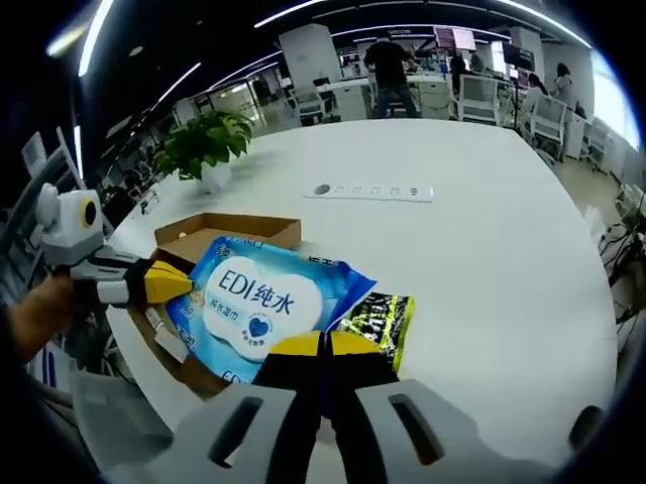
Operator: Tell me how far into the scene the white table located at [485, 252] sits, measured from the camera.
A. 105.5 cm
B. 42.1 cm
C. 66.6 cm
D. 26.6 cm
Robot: D.
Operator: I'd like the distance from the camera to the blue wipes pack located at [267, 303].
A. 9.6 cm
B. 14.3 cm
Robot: B.
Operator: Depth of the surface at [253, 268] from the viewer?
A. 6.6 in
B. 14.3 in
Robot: A.
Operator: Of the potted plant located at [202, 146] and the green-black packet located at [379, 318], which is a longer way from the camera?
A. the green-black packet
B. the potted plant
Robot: B.
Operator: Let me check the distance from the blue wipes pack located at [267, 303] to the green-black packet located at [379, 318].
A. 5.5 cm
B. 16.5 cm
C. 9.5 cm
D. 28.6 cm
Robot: B.
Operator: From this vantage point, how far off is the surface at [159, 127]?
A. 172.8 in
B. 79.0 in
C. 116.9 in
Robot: A.
